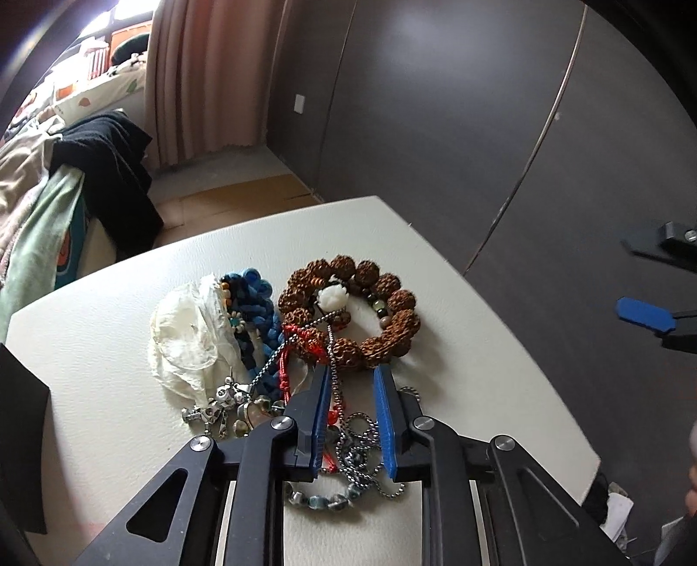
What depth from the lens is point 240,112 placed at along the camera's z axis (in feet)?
3.484

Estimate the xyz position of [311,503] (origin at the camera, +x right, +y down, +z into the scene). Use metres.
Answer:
(-0.019, 0.096, 0.101)

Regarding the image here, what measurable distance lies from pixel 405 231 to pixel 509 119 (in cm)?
40.8

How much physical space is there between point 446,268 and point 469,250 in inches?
16.07

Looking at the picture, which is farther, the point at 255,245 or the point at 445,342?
the point at 255,245

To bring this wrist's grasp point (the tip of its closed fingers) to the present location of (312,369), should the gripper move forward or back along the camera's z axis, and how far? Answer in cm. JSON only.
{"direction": "forward", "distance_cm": 1.9}

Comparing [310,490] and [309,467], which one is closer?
[309,467]

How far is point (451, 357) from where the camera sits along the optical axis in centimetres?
17.5

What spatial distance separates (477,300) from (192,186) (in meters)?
1.278

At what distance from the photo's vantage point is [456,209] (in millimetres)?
568

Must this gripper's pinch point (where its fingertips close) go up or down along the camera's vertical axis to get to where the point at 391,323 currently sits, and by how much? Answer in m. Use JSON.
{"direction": "up", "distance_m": 0.022}

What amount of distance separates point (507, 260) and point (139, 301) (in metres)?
0.608

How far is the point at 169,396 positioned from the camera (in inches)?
4.76

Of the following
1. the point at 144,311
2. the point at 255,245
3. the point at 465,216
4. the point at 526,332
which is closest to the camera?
the point at 144,311

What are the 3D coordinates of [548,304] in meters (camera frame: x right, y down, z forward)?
(0.404, 0.002, 0.442)

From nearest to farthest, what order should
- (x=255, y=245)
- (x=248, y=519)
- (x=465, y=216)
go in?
(x=248, y=519), (x=255, y=245), (x=465, y=216)

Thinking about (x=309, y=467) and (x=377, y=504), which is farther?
(x=377, y=504)

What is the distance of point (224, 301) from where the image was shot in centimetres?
13.6

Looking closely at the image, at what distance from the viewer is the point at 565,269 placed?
390 millimetres

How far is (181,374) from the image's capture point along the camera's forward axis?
11.8 cm

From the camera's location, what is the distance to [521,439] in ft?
0.460

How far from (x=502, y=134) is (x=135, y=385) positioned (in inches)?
25.41

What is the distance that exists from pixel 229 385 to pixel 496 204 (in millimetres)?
567

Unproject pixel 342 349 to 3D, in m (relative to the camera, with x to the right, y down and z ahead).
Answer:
(-0.005, 0.024, 0.139)

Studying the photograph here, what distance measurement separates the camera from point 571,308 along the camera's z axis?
39.5 cm

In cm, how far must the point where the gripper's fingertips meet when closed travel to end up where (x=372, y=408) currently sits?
3.2

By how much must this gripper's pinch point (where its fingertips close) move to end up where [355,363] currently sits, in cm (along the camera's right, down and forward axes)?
(0.3, -0.2, 1.3)
